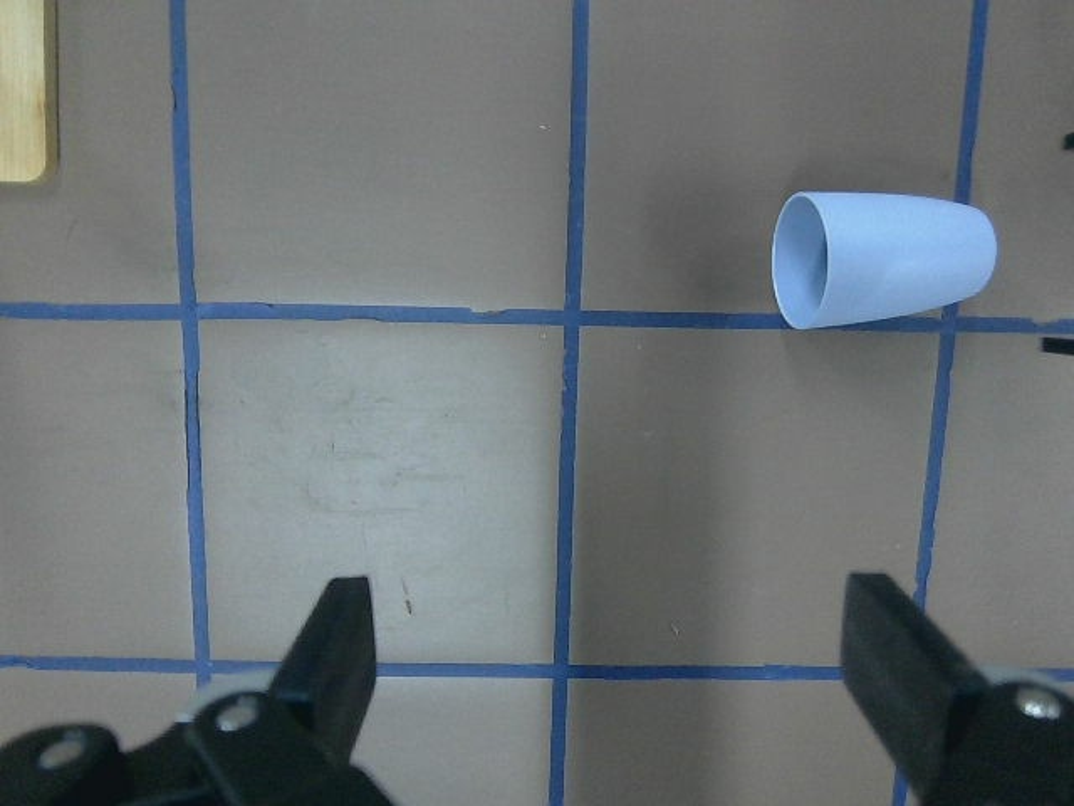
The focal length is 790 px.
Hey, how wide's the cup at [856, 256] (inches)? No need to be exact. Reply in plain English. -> The breadth of the cup at [856, 256] is about 3 inches.
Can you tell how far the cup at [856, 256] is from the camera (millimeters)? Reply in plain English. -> The distance between the lens and the cup at [856, 256] is 419 millimeters.
